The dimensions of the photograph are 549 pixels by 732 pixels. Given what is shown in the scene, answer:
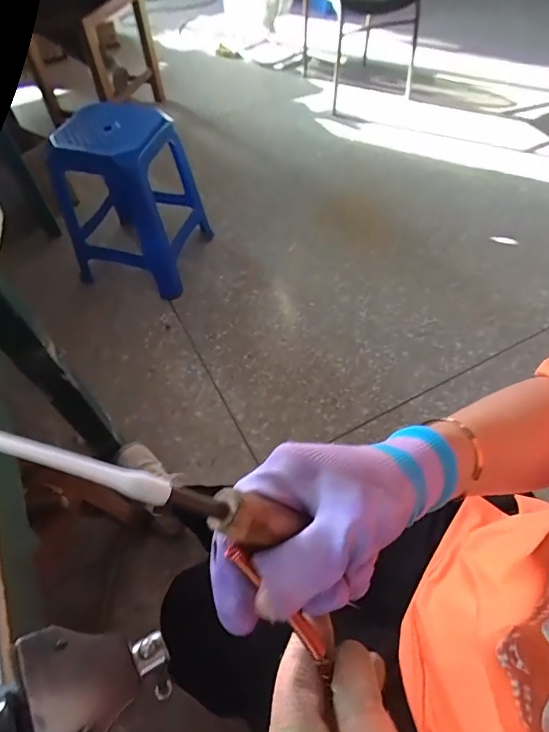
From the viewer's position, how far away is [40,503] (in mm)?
680

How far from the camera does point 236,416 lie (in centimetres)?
117.5

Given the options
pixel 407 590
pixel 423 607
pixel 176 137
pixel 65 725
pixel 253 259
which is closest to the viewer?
pixel 65 725

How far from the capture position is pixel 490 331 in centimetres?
127.6

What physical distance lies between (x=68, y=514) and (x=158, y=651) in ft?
1.873

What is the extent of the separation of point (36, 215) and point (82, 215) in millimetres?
221

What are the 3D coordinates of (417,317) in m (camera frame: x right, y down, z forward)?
(0.443, -0.150, 1.362)

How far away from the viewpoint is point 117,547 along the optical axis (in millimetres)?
902

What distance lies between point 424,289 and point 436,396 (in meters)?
0.435

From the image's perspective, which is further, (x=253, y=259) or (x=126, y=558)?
(x=253, y=259)

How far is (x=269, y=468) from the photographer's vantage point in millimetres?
216

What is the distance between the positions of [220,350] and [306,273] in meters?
0.415

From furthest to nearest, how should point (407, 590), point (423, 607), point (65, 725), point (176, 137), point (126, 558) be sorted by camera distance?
point (176, 137), point (126, 558), point (407, 590), point (423, 607), point (65, 725)

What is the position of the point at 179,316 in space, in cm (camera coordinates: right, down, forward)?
(-30.1, -15.5, 138.3)

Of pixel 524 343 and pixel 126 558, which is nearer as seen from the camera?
pixel 126 558

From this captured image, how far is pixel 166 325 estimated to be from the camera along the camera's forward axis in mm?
1347

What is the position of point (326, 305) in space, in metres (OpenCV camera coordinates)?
(0.162, -0.190, 1.379)

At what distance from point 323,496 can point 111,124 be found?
137.0cm

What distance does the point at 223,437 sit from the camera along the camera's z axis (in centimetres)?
112.7

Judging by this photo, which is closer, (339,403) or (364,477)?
(364,477)

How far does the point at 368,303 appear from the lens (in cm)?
137.7

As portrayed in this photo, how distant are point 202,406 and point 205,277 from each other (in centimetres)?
44.9

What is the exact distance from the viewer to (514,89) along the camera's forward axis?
199.7cm
